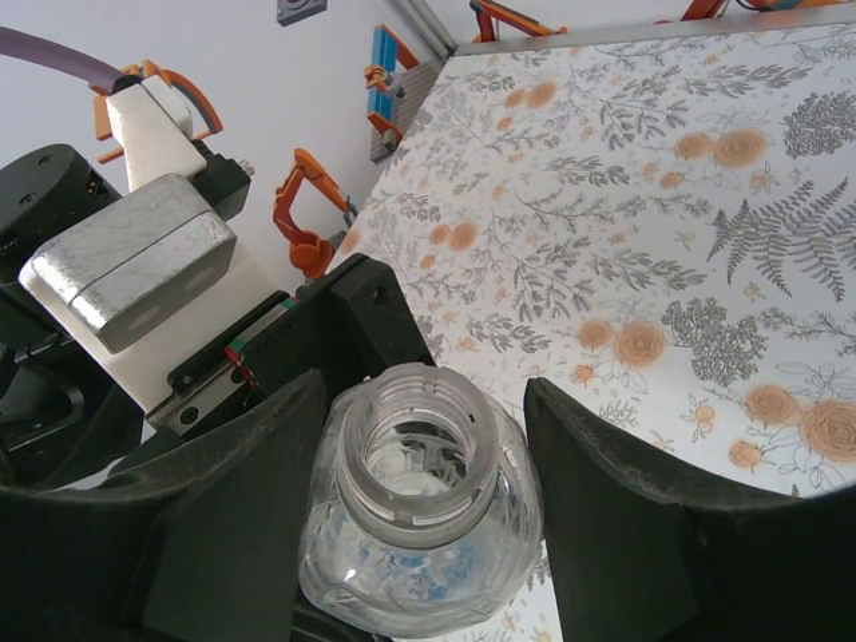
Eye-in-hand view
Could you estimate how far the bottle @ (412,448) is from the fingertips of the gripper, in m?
approximately 0.023 metres
